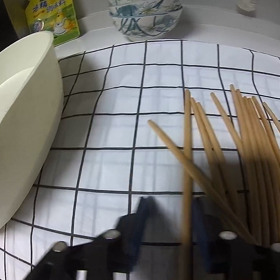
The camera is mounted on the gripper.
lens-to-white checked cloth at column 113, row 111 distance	0.180 m
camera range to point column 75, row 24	0.304 m
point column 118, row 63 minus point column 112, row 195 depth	0.082 m
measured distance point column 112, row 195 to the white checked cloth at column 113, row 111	0.088 m
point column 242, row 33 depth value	0.276 m
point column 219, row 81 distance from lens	0.187 m
